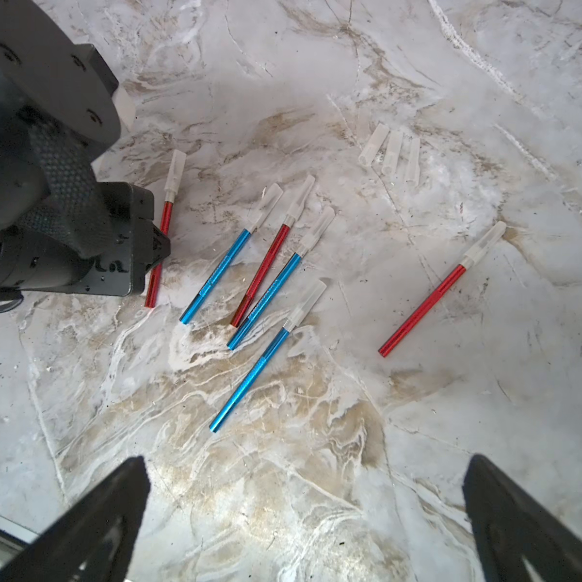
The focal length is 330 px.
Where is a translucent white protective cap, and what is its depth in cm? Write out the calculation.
Location: (476, 251)
Opposite edges: (462, 265), (505, 223)
Size in the image = √((505 − 462)² + (265 − 223)²) = 60 px
Real size ≈ 4.9 cm
Depth = focal length × real size ÷ size in the image = 330 × 4.9 ÷ 60 = 27.0 cm
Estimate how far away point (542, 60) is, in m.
0.31
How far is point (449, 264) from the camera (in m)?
0.27
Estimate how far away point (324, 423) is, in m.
0.26
